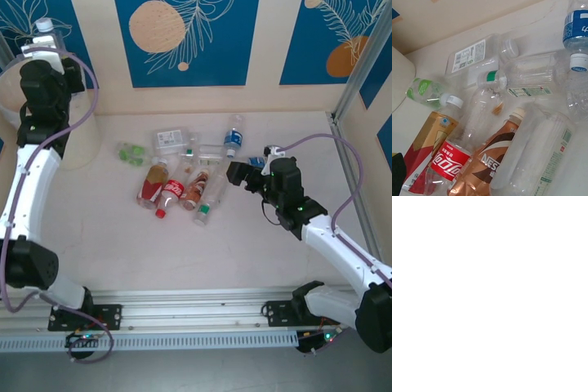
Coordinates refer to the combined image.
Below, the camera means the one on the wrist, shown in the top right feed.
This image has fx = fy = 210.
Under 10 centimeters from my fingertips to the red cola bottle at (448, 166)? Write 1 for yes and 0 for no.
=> 0
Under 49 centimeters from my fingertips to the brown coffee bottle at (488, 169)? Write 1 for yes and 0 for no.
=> 1
